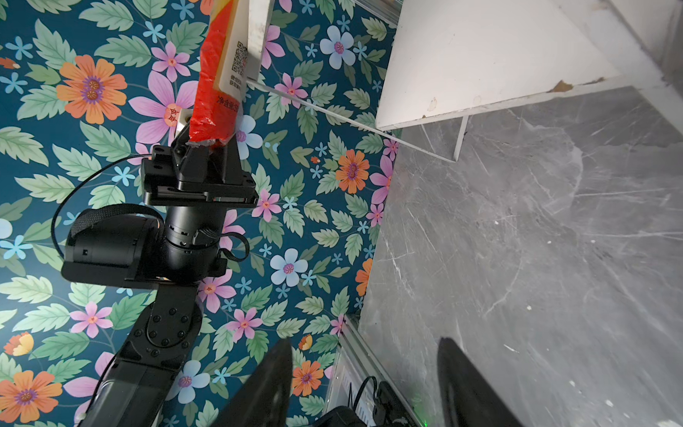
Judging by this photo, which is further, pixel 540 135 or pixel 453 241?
pixel 453 241

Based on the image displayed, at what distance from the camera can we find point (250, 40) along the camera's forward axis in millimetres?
206

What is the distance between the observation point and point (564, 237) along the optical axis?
0.260 m

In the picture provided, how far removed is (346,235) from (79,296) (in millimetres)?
524

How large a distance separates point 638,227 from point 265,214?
0.590m

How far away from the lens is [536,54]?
15.7cm

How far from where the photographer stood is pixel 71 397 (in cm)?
53.4

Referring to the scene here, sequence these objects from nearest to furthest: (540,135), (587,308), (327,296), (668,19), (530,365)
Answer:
1. (668,19)
2. (587,308)
3. (530,365)
4. (540,135)
5. (327,296)

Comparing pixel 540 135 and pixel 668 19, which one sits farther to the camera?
pixel 540 135

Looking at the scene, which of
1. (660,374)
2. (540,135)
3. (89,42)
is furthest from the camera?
(89,42)

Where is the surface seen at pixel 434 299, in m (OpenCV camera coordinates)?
(0.156, 0.131, 0.419)

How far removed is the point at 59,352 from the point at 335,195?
579mm

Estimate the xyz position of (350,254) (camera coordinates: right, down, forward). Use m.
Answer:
(0.029, 0.102, 0.693)

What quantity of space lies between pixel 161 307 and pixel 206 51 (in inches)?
9.86

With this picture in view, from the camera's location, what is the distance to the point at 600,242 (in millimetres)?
232

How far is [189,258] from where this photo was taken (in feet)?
1.000

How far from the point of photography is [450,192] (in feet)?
1.399

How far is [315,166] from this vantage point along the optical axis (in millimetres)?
630

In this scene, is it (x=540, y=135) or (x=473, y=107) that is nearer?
(x=473, y=107)

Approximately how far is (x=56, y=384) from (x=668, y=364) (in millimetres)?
853

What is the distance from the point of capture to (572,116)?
270 mm

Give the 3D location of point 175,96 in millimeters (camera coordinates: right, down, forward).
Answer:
(-317, -212, 518)

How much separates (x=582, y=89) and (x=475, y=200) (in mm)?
255
